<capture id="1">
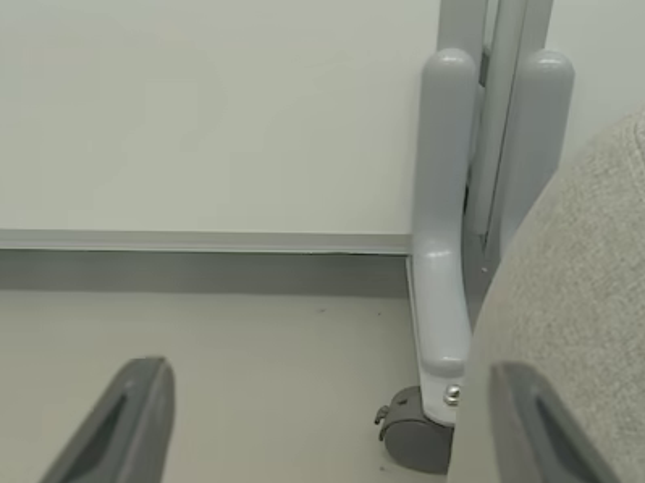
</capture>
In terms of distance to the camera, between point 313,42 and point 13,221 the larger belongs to point 13,221.
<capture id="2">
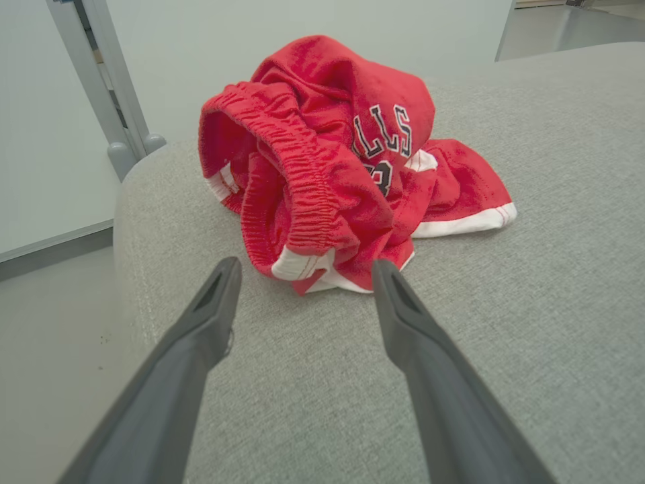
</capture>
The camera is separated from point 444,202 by 210 mm.
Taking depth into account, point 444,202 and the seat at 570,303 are 83 mm apart.
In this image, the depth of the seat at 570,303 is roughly 180 mm.
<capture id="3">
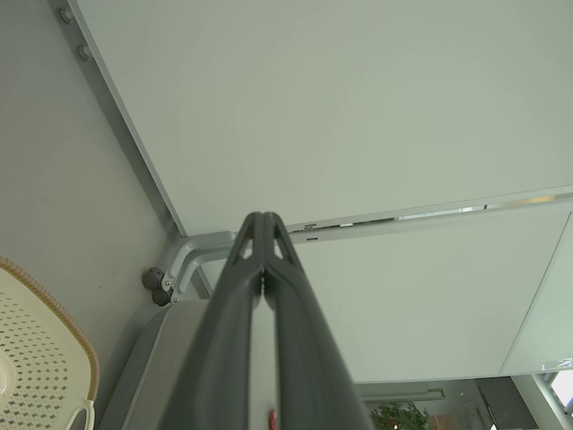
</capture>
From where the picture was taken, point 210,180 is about 805 mm away.
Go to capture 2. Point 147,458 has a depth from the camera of 53 mm.
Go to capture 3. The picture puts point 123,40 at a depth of 588 mm.
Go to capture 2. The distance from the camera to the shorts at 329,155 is 155 mm.
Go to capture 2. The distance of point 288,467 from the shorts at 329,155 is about 138 mm.
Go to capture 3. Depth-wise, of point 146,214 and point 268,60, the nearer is point 268,60.
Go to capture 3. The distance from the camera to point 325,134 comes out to 730 mm.
